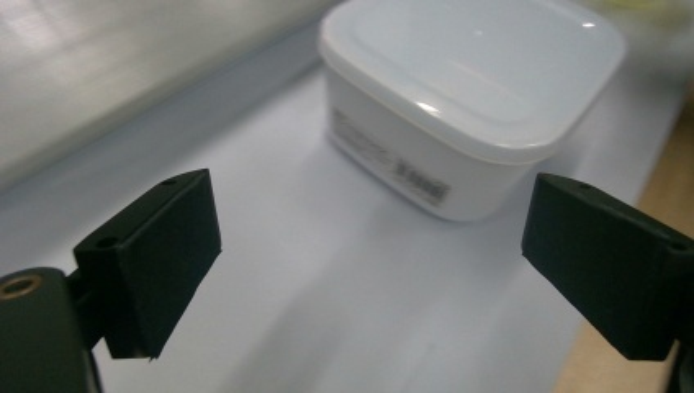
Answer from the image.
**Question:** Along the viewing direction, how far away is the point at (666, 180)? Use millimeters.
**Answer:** 209 mm.

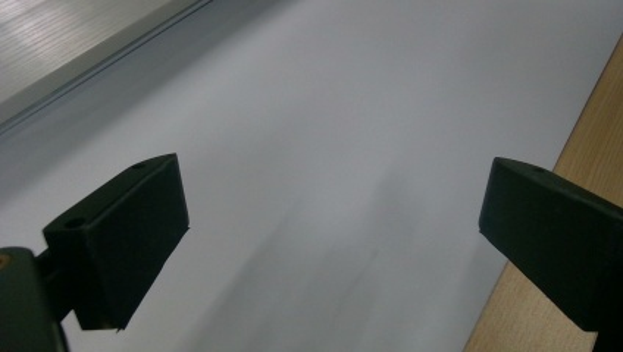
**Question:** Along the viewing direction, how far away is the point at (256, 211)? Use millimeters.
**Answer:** 145 mm.

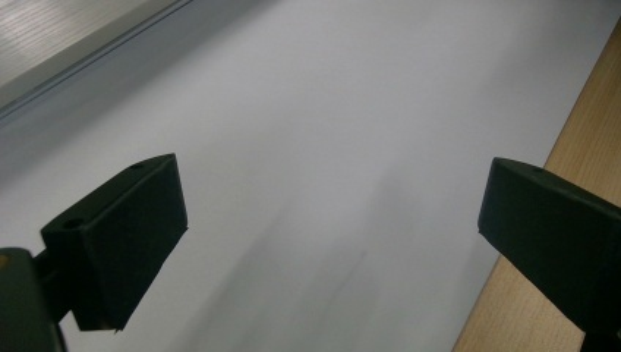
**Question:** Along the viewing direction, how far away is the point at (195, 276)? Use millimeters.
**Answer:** 128 mm.

